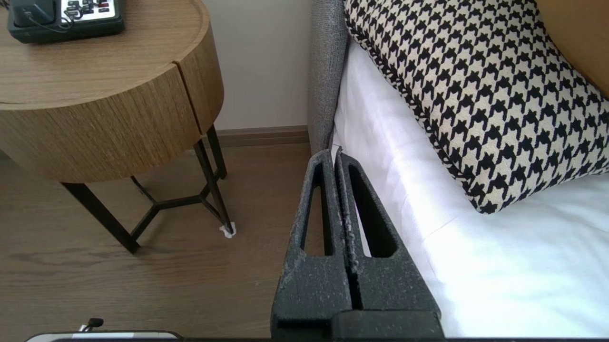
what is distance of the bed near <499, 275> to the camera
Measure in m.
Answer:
Looks like 0.219 m.
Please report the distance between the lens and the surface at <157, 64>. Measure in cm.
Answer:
Somewhere near 43.2 cm.
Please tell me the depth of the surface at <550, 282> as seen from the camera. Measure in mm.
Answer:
Looks like 218 mm.
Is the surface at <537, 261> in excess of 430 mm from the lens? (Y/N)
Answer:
N
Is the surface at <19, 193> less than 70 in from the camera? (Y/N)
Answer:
Y
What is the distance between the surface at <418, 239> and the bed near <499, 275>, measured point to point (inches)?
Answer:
It's about 2.4 in.
